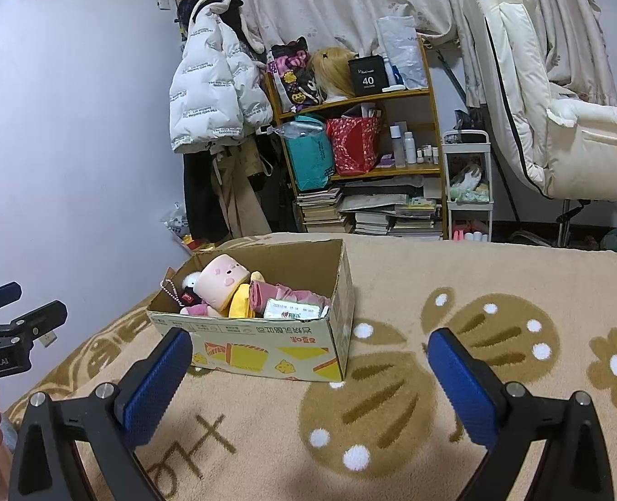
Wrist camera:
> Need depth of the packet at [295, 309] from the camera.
Roughly 27.3 centimetres.
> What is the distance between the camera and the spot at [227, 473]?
I'd estimate 21.4 centimetres.
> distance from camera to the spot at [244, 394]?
About 31.0 centimetres from the camera.
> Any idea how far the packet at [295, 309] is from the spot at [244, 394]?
Around 14.2 centimetres.
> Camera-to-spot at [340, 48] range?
About 99.3 centimetres.
